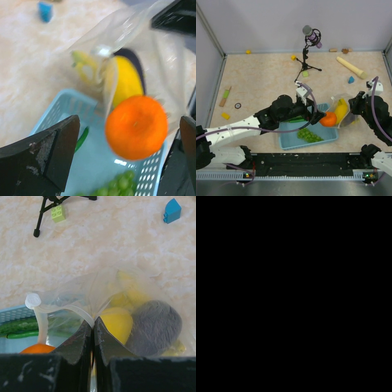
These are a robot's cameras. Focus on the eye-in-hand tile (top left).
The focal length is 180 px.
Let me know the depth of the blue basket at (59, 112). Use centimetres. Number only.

34.4

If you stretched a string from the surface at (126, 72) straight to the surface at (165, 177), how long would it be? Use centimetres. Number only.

24.2

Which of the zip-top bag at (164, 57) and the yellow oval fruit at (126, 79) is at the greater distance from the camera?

yellow oval fruit

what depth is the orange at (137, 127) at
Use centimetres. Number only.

20.5

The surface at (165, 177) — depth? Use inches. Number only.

14.0

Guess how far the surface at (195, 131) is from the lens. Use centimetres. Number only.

10.3

